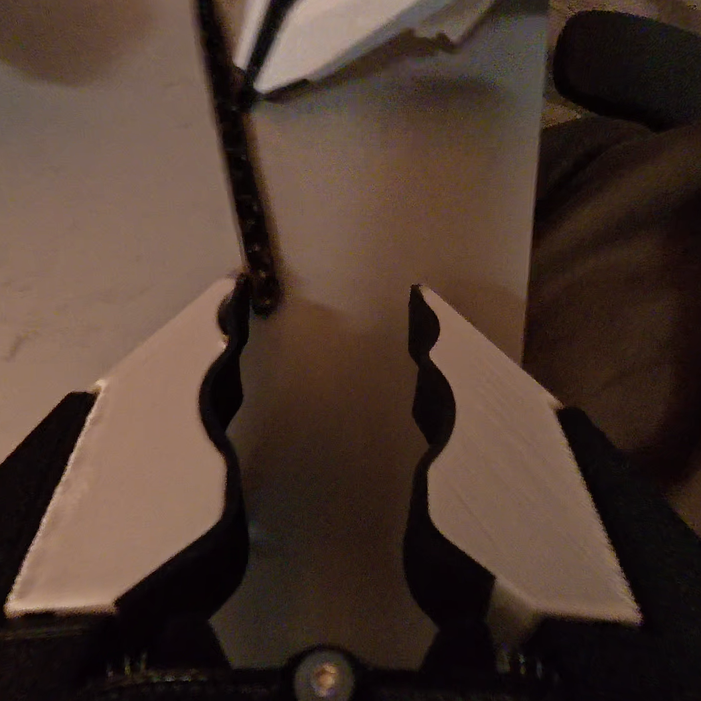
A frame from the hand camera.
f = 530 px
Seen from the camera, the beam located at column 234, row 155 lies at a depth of 158mm.
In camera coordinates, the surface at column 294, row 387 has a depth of 151mm.
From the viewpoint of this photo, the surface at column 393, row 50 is 190mm away.
